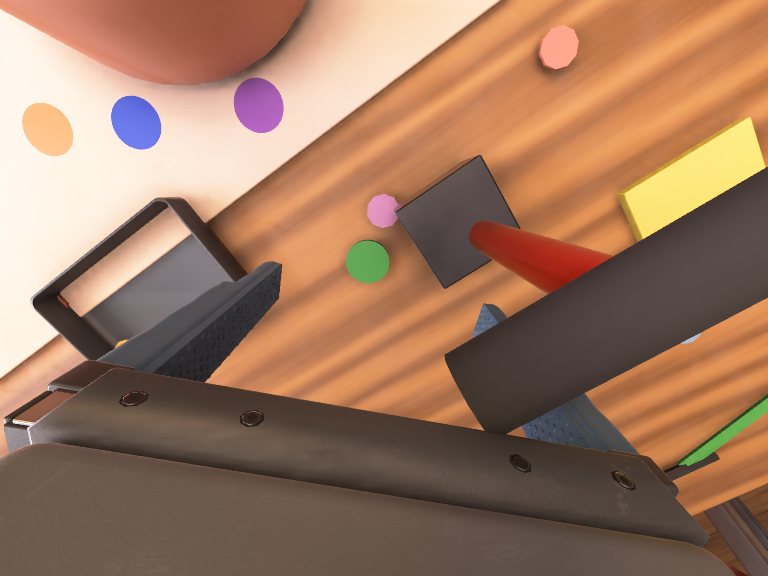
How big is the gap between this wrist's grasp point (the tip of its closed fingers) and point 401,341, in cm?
16.3

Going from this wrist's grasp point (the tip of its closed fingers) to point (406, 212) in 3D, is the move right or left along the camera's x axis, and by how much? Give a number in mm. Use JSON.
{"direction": "right", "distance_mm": 20}

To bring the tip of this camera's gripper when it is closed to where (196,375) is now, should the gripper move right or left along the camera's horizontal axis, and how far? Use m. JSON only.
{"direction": "left", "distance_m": 0.065}

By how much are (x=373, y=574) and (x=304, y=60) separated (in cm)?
33.6

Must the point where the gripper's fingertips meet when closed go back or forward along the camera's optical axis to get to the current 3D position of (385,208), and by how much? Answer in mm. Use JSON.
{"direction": "forward", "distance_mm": 101}

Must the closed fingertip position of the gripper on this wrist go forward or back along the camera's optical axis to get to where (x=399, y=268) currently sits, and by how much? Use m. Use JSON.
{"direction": "forward", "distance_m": 0.129}

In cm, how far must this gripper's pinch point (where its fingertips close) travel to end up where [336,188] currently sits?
15.5

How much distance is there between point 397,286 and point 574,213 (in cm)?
19.2

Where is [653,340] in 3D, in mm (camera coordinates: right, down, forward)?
(61, 12, 73)

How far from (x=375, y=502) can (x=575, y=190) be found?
1.142ft

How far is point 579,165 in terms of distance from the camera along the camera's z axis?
30.9cm

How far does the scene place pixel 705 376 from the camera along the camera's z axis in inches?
14.85

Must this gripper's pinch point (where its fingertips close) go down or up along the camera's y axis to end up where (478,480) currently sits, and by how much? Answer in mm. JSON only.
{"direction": "down", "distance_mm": 30}

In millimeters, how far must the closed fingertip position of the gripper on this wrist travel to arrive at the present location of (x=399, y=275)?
134

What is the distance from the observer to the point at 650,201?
308mm

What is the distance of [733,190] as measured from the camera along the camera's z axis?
0.079 m

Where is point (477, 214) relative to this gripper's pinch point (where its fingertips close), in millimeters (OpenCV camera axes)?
(78, -68, 55)

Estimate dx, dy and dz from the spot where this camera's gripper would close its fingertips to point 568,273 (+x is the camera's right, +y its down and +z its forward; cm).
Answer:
(5.8, -1.3, -11.0)

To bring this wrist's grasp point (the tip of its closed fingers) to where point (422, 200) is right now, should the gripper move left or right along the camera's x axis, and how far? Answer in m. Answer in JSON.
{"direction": "right", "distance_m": 0.033}

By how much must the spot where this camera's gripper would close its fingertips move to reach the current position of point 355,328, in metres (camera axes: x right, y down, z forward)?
(-0.030, 0.037, 0.148)
